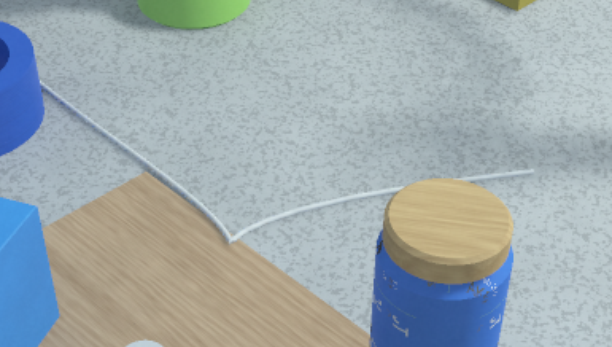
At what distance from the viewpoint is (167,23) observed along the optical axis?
0.835 m

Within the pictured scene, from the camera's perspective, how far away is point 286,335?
1.947 feet

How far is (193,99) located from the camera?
0.767 meters

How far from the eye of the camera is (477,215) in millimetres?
456
